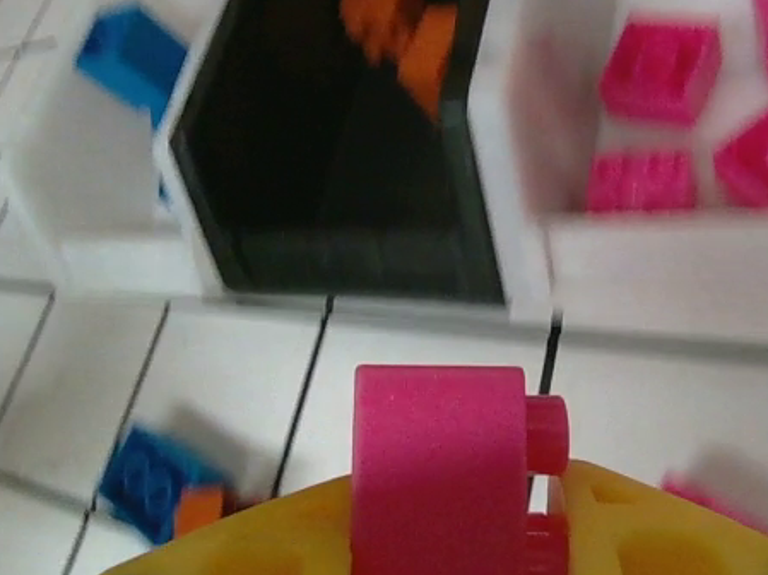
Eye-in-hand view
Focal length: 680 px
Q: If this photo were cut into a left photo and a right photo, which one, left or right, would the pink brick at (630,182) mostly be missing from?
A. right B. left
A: B
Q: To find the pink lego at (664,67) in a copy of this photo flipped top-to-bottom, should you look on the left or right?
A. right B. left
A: A
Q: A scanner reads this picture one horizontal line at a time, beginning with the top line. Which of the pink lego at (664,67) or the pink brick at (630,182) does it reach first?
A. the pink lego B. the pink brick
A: A
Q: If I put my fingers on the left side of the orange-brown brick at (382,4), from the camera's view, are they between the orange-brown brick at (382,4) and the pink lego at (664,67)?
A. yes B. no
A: B
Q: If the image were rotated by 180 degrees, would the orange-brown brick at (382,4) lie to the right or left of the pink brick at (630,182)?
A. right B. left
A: A
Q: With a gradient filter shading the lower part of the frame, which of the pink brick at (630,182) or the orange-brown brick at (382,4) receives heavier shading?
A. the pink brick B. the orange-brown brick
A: A
